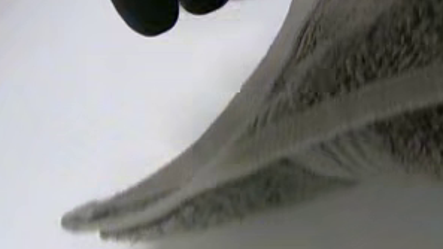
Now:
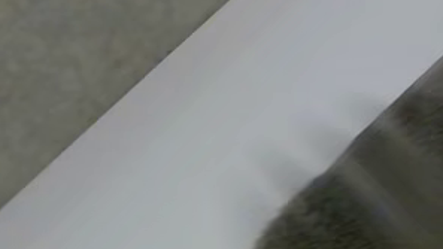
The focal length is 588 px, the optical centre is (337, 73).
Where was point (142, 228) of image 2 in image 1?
out of view
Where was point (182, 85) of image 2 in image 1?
out of view
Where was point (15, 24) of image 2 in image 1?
out of view
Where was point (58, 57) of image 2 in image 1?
out of view
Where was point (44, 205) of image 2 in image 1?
out of view
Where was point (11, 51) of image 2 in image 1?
out of view
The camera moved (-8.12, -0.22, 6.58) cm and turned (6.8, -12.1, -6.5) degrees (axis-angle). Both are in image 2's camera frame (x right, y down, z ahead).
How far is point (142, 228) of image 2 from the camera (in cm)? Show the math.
Same point in image 1: out of view, so can't triangulate
Estimated depth ≈ 38.2 cm
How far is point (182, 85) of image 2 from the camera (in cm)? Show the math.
Same point in image 1: out of view, so can't triangulate
Estimated depth ≈ 53.2 cm
